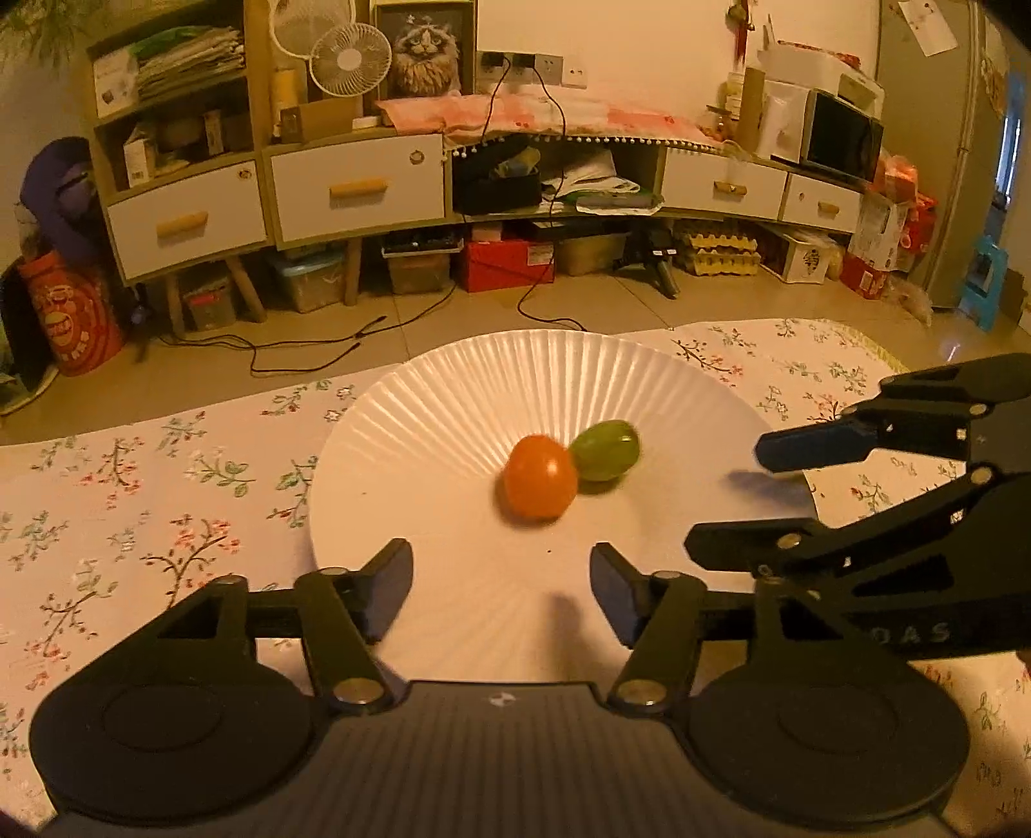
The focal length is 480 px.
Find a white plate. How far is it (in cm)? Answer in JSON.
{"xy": [499, 603], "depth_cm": 17.3}
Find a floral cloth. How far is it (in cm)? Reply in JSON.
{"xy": [116, 522], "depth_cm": 19.9}
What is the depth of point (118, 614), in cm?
16.2
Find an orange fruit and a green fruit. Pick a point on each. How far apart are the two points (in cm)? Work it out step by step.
Orange fruit: at (539, 478), depth ≈ 20.3 cm
Green fruit: at (606, 449), depth ≈ 21.1 cm
Gap across the image ≈ 3.3 cm
Depth gap = 21.1 − 20.3 = 0.8 cm
Total distance = √(gap across the image² + depth gap²) = √(3.3² + 0.8²) = 3.4 cm
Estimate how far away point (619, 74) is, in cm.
103.7
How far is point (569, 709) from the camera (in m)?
0.06
